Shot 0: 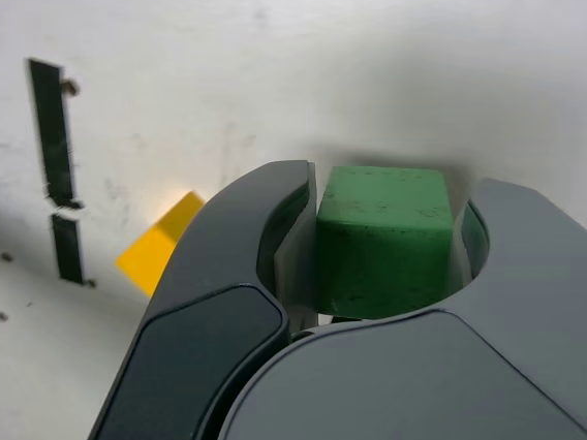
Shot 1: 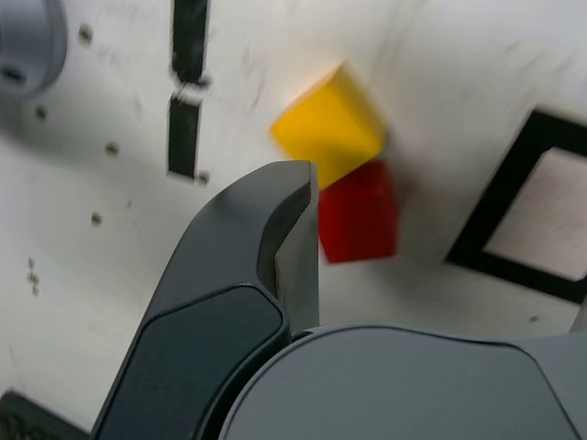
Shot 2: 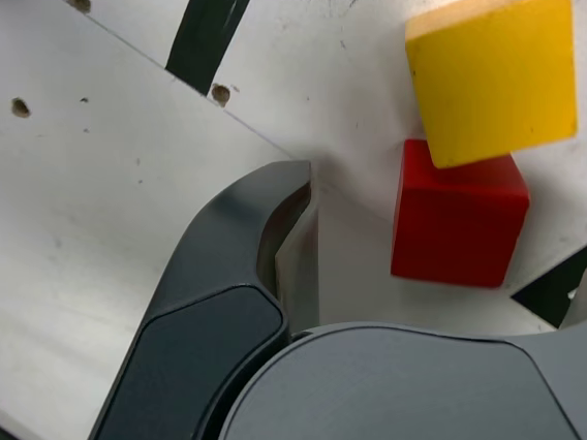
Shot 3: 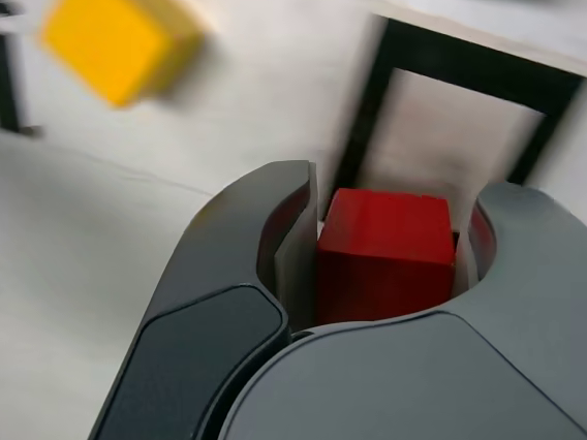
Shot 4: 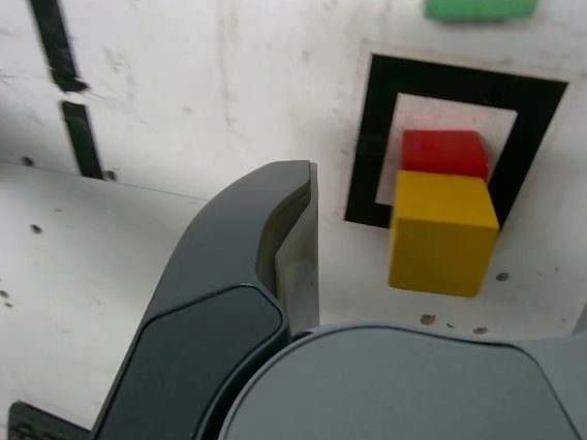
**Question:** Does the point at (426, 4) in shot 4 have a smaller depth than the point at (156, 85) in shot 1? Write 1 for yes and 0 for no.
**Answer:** 1

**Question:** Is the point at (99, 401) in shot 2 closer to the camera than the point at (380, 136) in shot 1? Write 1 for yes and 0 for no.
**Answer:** 0

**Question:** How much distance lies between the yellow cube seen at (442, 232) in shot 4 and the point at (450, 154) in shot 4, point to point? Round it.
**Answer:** 5 centimeters.

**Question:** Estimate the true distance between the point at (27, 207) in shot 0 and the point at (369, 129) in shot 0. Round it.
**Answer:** 23 centimeters.

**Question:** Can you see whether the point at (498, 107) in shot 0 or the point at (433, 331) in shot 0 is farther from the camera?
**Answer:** The point at (498, 107) in shot 0.

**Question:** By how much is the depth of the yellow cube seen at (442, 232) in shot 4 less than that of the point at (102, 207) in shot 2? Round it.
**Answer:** 6 centimeters.

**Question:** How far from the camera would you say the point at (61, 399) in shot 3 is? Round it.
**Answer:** 37 centimeters.

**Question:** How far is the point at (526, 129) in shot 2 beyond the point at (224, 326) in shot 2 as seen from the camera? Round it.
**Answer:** 4 centimeters.

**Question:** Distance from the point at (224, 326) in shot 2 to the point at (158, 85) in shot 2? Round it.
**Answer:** 14 centimeters.

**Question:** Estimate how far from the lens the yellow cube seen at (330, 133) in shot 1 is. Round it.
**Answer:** 18 centimeters.

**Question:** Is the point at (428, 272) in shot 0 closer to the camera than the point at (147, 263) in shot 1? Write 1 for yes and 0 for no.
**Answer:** 1

